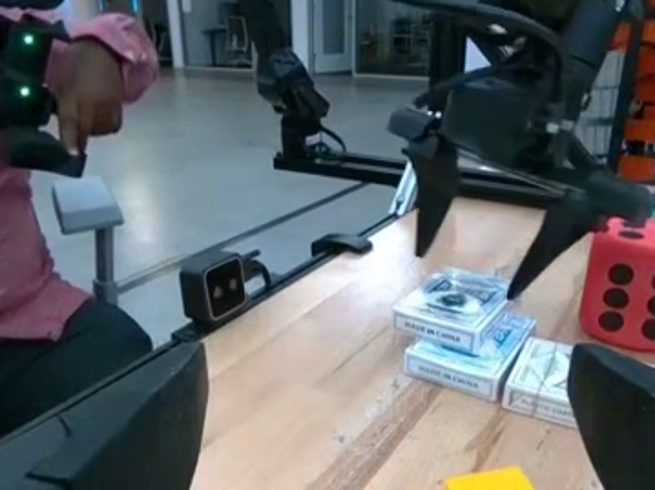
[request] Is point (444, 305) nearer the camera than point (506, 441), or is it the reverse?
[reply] Of point (444, 305) and point (506, 441), the one in front from the camera's view is point (506, 441).
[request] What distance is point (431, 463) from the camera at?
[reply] Along the camera's viewing axis, point (431, 463) is 32.0 centimeters out.
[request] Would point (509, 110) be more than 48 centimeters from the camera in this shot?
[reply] no
